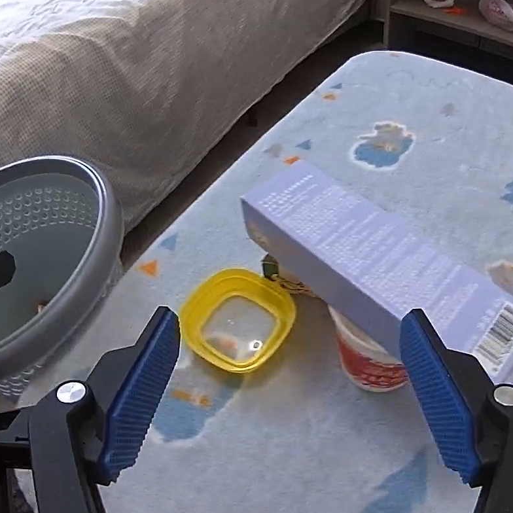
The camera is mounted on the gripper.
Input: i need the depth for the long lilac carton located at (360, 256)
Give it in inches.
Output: It's 6.9in away.
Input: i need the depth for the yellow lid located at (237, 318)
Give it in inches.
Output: It's 10.9in away.
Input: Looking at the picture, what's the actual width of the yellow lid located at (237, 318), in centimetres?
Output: Around 7.0cm, I'd say.
